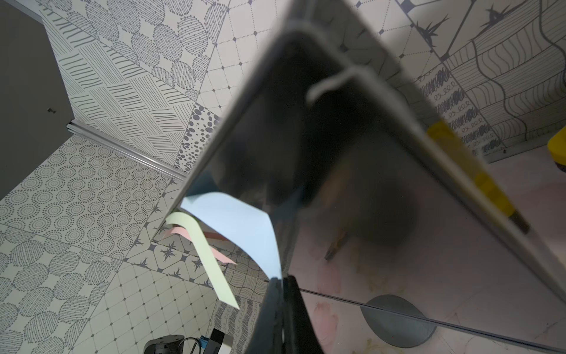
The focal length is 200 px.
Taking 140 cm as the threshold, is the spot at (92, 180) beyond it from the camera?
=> No
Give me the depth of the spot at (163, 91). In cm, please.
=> 51.9 cm
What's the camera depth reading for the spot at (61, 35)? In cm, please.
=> 45.0 cm
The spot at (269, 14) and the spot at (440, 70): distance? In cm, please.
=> 31.1 cm
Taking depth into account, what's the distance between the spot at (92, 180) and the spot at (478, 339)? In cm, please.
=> 107.8 cm
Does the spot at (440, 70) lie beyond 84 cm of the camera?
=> No
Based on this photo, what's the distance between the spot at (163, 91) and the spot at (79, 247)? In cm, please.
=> 51.8 cm
